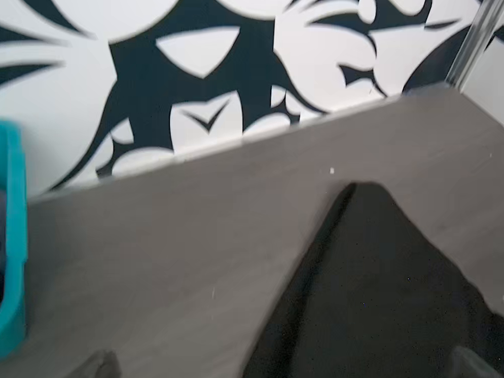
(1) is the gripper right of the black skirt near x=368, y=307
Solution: no
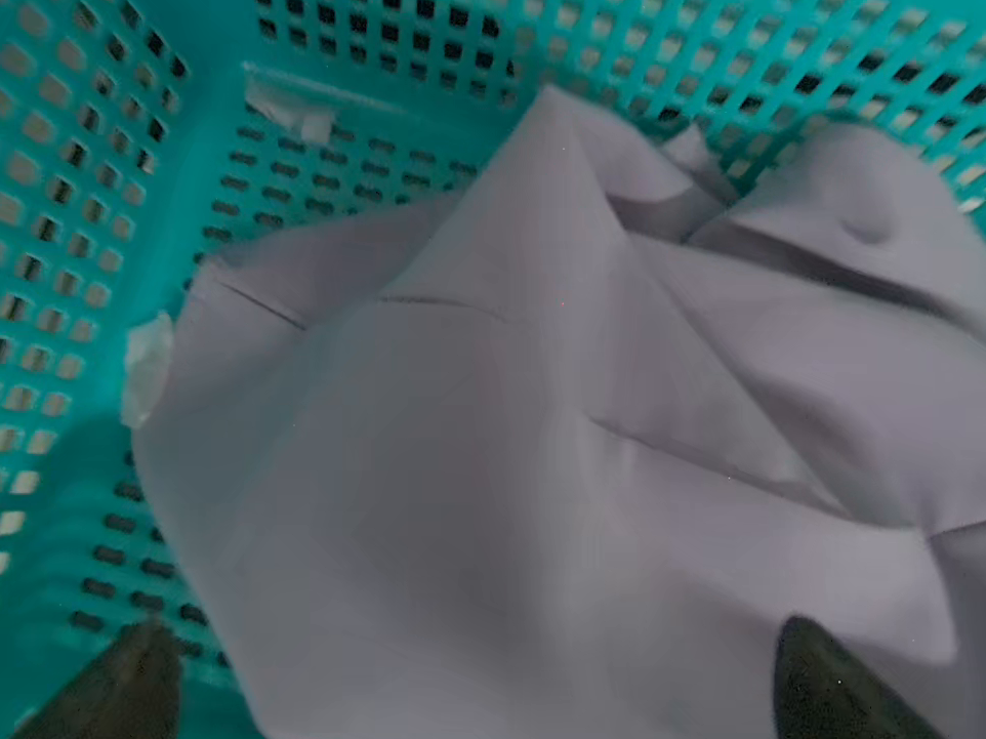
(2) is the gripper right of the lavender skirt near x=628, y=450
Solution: no
